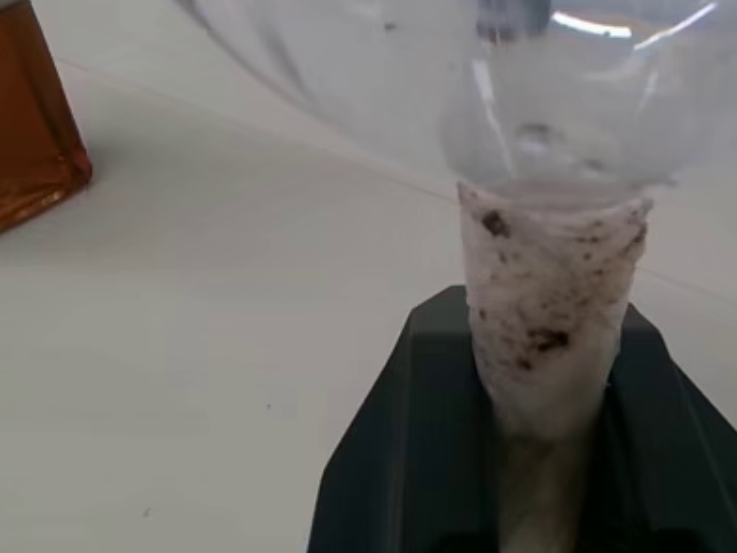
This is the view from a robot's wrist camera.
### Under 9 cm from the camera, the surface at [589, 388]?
yes

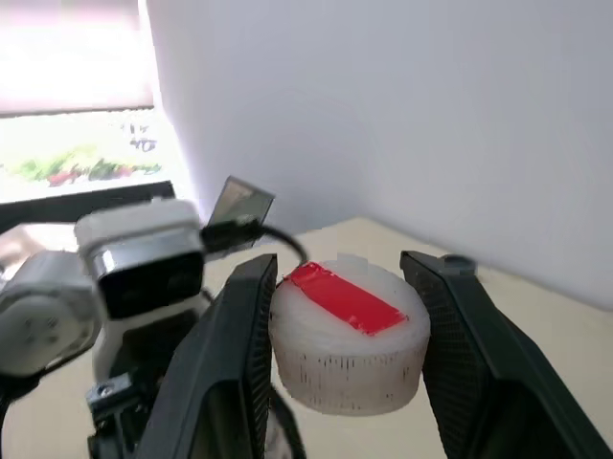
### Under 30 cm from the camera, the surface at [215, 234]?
yes

